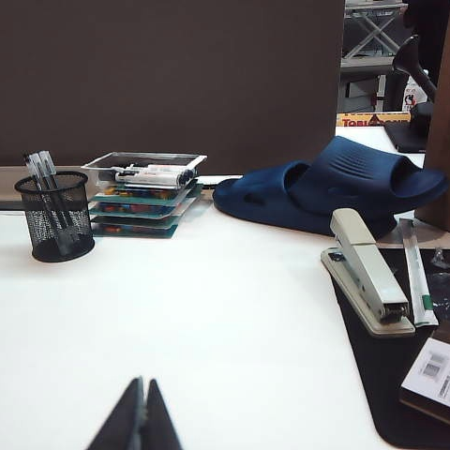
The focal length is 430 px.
Q: Is the stapler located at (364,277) broader than 3 cm?
A: yes
Q: Which side of the image should the stapler move toward to become horizontally centred?
A: left
